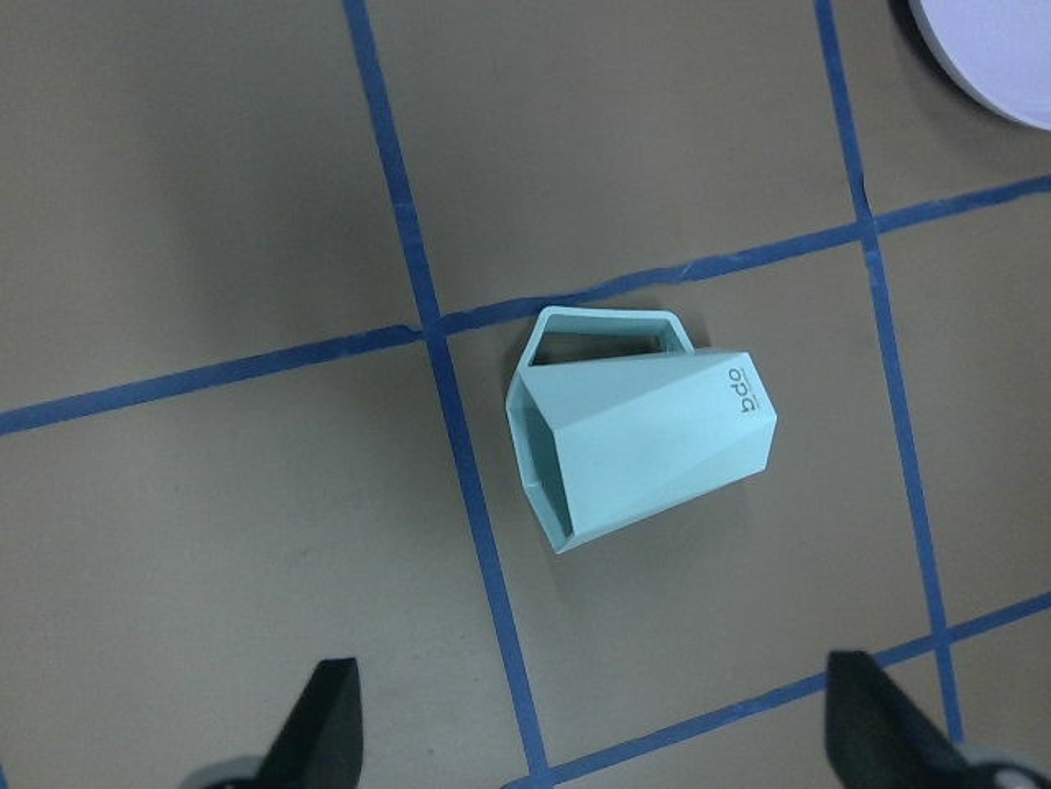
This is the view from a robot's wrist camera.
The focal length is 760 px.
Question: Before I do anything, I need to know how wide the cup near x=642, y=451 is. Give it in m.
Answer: 0.12 meters

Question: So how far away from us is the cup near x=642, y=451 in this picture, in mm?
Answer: 316 millimeters

